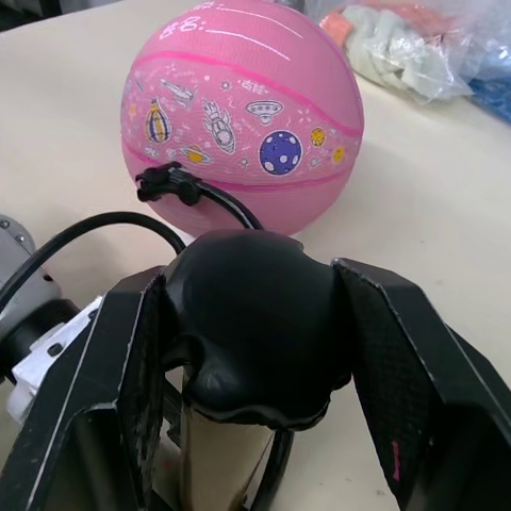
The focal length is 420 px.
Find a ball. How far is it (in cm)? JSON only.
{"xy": [242, 93], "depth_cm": 25.1}
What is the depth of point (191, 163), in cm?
26.7
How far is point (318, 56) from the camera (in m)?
0.26
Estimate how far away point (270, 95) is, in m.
0.25
